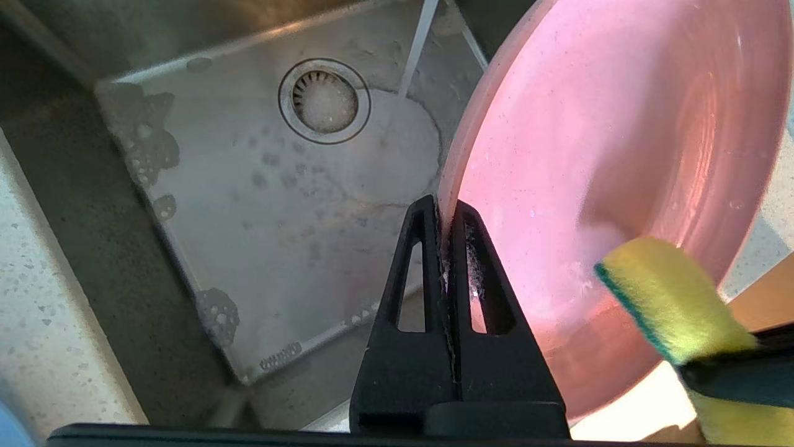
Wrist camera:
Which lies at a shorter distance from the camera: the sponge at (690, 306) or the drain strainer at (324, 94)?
sponge
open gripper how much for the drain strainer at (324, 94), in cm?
11.7
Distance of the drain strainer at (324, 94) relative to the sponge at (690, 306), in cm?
46.6
